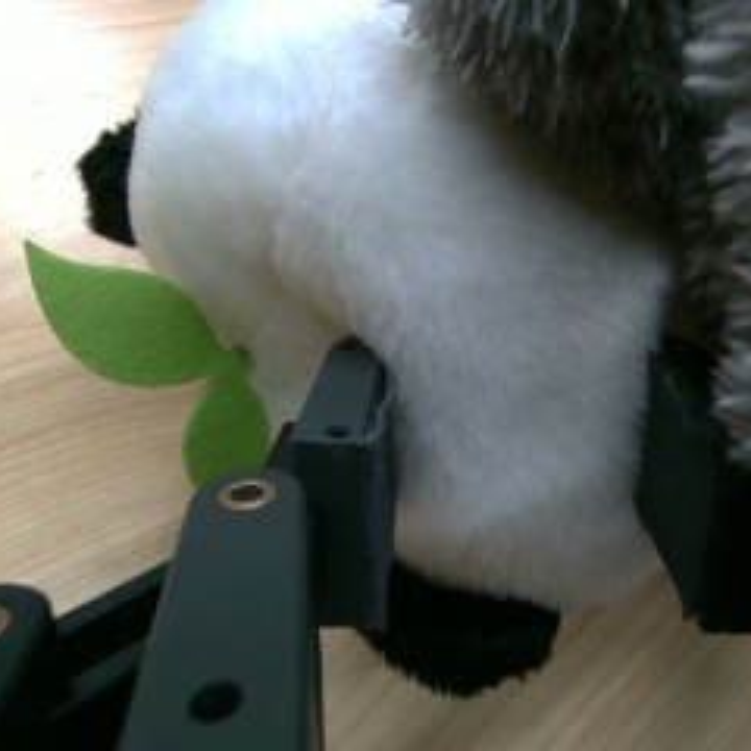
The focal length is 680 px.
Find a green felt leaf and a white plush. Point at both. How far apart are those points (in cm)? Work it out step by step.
Green felt leaf: pixel (129, 323), depth ≈ 11.3 cm
White plush: pixel (348, 211), depth ≈ 9.4 cm
Gap across the image ≈ 4.2 cm
Depth gap = 11.3 − 9.4 = 1.9 cm
Total distance = √(gap across the image² + depth gap²) = √(4.2² + 1.9²) = 4.6 cm
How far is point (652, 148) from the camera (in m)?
0.089
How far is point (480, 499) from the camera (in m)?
0.091
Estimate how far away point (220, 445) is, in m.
0.128
